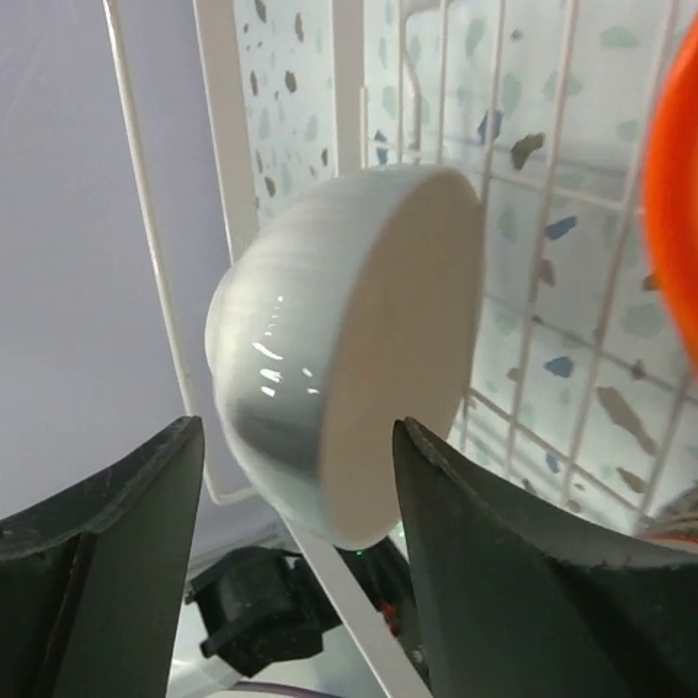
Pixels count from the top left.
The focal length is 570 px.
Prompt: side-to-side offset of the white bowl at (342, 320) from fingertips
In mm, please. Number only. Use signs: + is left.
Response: -11

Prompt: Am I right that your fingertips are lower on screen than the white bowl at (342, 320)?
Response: yes

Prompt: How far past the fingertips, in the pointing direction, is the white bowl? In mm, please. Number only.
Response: 11

